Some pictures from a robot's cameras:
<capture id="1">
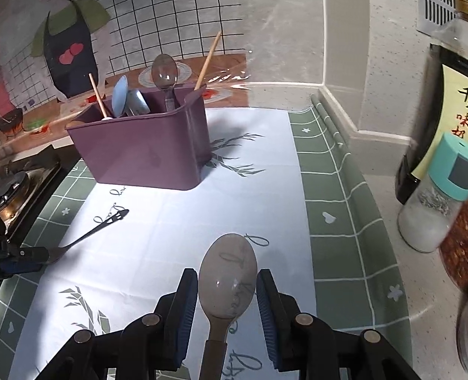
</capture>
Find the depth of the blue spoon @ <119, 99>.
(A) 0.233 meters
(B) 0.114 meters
A

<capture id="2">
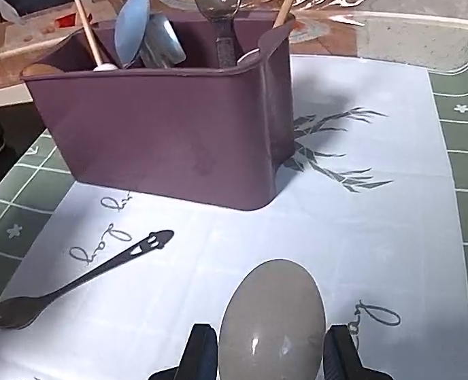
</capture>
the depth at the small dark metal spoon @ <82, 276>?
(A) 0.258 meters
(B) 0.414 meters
A

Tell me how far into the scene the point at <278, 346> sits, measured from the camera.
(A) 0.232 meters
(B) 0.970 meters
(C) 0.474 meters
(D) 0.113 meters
D

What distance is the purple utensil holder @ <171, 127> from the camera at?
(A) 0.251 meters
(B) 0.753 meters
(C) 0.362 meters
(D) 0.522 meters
A

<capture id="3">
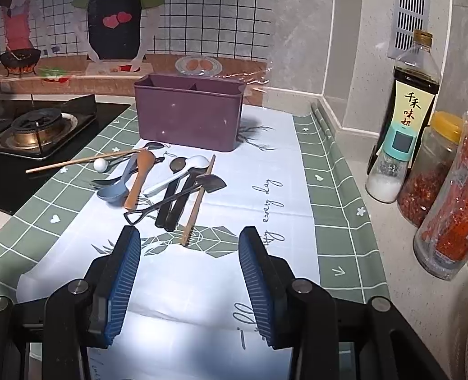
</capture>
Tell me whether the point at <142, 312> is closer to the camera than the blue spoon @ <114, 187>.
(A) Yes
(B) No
A

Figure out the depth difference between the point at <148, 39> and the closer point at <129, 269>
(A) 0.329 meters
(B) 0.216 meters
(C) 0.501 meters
C

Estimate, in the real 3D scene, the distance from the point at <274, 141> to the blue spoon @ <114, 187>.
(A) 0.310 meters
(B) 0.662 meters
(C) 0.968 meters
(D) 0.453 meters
A

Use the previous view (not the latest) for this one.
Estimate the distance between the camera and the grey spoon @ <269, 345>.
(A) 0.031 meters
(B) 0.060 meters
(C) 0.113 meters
C

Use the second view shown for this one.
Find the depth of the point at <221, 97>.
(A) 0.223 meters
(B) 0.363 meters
A

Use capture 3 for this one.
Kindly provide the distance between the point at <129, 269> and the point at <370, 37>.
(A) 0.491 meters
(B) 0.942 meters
A

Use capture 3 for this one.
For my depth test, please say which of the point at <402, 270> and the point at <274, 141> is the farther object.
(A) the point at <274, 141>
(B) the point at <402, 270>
A

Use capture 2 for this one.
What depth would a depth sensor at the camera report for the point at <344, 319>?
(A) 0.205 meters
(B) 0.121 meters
A

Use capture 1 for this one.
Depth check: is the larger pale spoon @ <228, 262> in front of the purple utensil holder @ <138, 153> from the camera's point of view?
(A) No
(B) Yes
B

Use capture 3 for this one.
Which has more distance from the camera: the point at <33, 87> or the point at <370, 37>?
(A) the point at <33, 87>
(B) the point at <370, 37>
A

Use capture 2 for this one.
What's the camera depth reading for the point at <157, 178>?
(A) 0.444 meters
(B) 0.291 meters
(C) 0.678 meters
B

